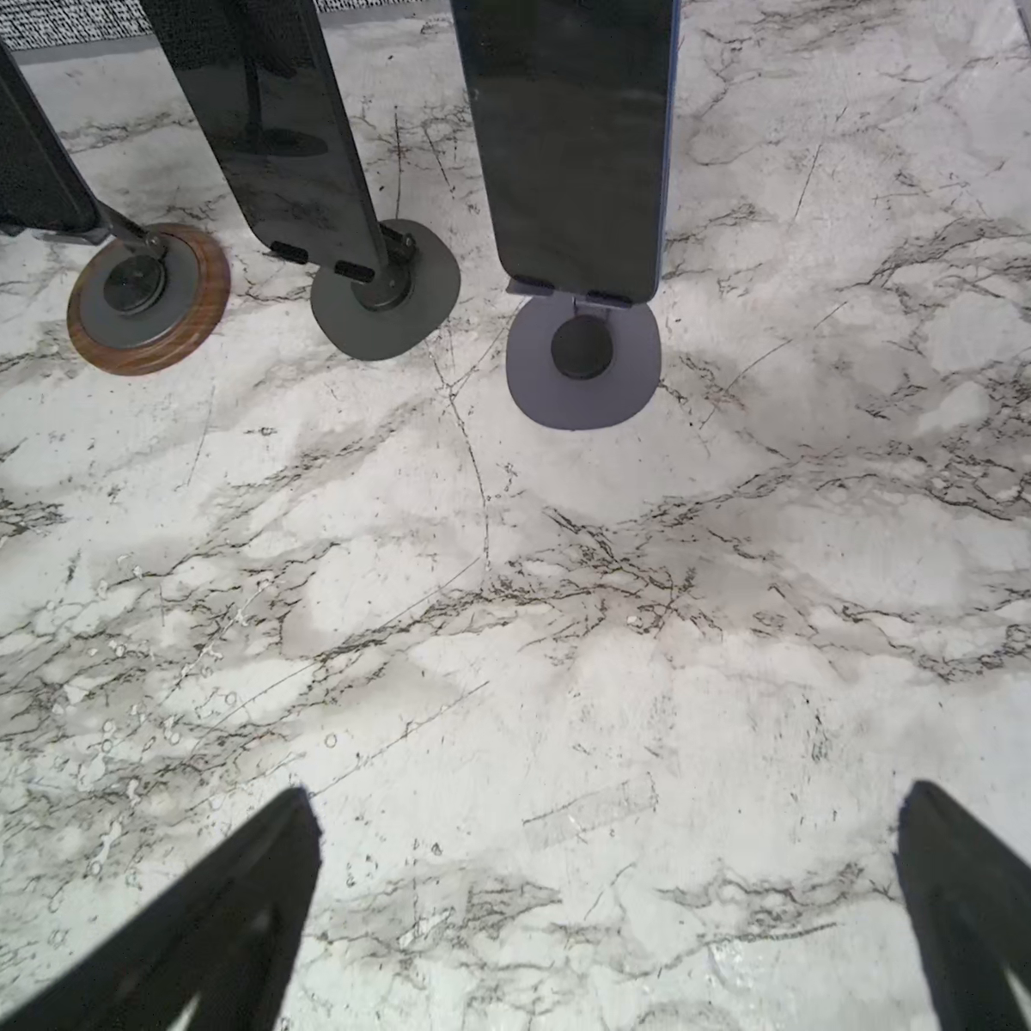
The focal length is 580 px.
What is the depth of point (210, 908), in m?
0.07
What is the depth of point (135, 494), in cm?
30.3
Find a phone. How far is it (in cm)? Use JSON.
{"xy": [566, 66], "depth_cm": 18.1}
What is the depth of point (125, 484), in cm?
30.5
